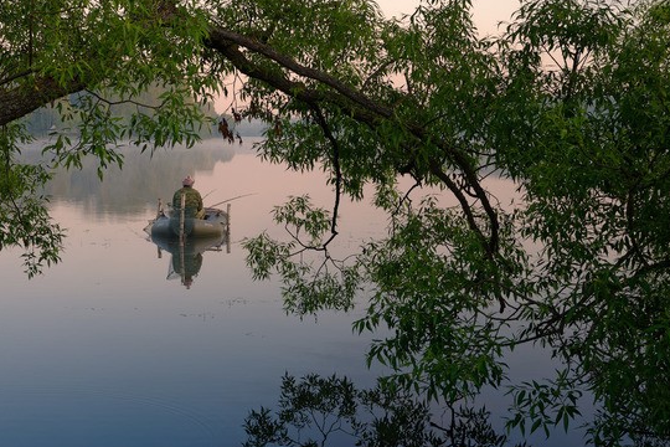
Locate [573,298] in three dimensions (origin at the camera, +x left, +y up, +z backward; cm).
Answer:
(-169, -53, -663)

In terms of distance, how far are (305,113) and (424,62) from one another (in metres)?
1.62

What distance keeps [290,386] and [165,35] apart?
28.6 feet

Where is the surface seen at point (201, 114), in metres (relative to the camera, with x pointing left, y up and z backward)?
(1.02, 0.83, -7.04)

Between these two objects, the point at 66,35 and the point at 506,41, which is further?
the point at 506,41

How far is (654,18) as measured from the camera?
998cm

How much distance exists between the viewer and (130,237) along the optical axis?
112 feet

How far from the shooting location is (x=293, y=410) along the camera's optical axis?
45.0ft

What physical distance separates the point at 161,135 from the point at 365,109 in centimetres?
348

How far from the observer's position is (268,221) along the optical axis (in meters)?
39.1

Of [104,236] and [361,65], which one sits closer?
[361,65]

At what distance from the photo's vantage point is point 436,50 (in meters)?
10.7

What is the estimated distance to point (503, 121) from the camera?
8436mm

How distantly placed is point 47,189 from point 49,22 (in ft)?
164

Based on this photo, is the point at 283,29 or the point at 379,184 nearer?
the point at 283,29

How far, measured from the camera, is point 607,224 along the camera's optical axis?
738 centimetres

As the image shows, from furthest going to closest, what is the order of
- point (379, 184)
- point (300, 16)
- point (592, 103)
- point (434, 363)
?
point (379, 184) > point (300, 16) > point (592, 103) > point (434, 363)

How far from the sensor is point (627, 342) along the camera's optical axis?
627 centimetres

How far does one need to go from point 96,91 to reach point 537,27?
411cm

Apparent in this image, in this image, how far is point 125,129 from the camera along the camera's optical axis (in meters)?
6.85

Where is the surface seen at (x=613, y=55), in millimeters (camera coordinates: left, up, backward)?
(-2570, 1553, -8694)

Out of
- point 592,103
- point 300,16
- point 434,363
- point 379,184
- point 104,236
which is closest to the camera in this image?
point 434,363

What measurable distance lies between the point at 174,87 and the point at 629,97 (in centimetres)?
347
